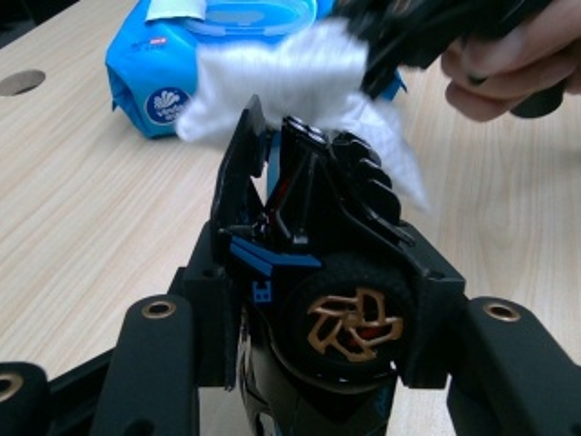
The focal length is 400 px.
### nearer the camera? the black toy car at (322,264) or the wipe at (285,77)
the black toy car

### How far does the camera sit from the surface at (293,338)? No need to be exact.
about 78 millimeters

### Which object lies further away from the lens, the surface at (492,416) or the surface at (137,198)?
the surface at (137,198)

